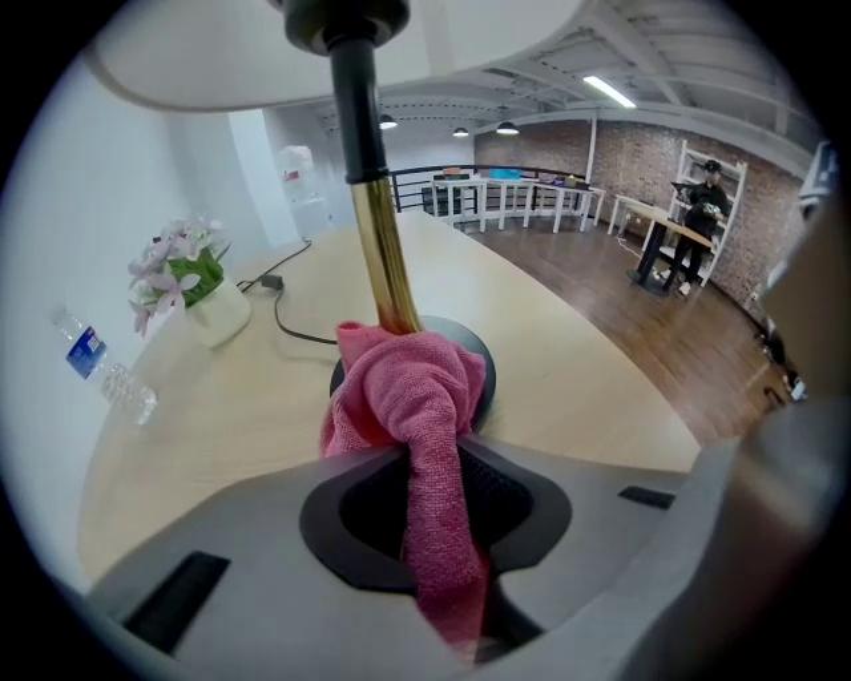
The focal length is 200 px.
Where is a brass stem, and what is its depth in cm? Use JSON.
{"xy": [374, 206], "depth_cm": 7.1}
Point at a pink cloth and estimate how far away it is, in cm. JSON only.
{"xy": [412, 389], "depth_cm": 10.0}
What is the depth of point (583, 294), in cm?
150.2
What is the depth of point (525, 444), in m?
0.124
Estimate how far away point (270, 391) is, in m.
0.172
